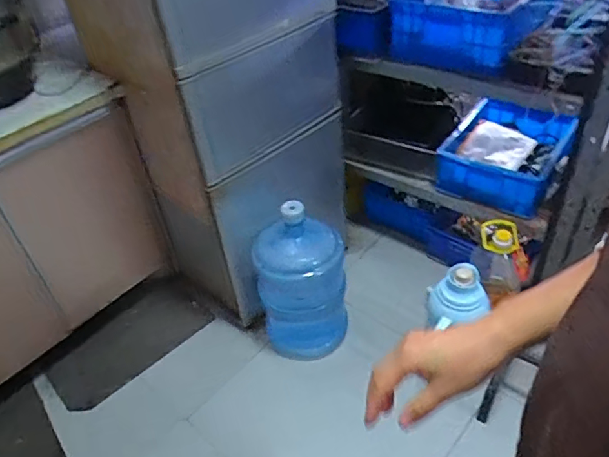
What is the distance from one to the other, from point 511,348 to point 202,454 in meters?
1.103

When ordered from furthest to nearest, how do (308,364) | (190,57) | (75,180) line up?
(308,364) > (75,180) > (190,57)

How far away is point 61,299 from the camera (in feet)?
5.228

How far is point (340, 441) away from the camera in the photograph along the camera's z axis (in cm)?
130.9

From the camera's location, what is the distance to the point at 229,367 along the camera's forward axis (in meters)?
1.451

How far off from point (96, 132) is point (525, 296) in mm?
1091

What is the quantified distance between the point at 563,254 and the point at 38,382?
148.8 cm

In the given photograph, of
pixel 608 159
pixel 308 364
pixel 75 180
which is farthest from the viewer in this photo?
pixel 308 364

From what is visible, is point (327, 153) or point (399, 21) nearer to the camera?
point (399, 21)

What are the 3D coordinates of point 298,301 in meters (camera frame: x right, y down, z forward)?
(-0.016, 0.195, 1.365)

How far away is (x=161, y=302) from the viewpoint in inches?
64.46

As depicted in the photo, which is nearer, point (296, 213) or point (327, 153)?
point (296, 213)

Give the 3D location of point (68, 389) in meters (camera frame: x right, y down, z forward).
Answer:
(-0.683, 0.467, 1.476)

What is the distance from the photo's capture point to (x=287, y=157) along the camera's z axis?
140.2cm

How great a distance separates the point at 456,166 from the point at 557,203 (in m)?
0.292

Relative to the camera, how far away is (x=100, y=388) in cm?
149.9

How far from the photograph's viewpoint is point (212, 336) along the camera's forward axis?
152.7 cm

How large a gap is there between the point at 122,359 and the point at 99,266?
0.965 ft

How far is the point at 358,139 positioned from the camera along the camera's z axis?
1605mm

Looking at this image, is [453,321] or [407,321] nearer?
[453,321]

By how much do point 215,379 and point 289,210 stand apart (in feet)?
1.787

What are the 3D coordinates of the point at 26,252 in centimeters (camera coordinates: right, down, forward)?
(-76.9, 6.7, 141.0)

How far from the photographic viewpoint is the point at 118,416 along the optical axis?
1.343 metres
